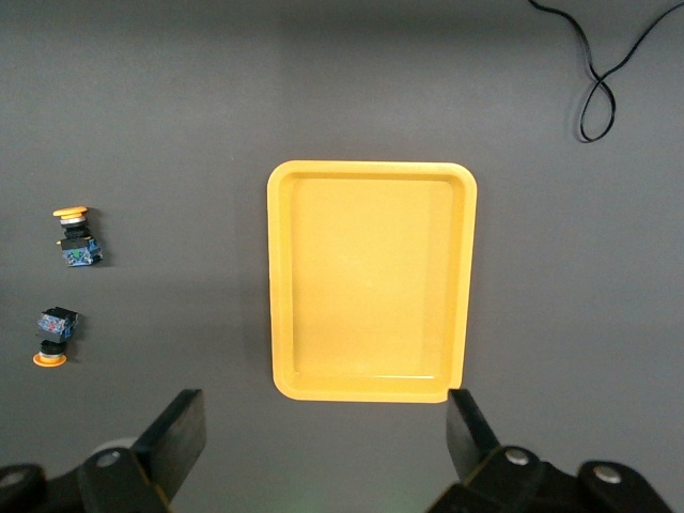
(1) Work out how far the spot at (440, 136) is from the spot at (664, 173). Use cm. Format: JSON
Solution: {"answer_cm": 29.6}
(2) distance from the spot at (304, 304) to the spot at (251, 113) in cm? Format: JSON
Solution: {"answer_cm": 26.4}
(3) How far does the spot at (304, 304) lie from the point of view of this shot in cm? Format: JSON
Solution: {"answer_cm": 58.4}
(4) Under 40 centimetres from the camera, the spot at (440, 136)? Format: JSON
Solution: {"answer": false}
(5) How far away from the viewer does the spot at (594, 339) sit in cm? Format: JSON
Solution: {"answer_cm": 58.5}
(6) Checking: how far is the spot at (375, 189) from my camera right now in cm? Format: JSON
Solution: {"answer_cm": 54.9}
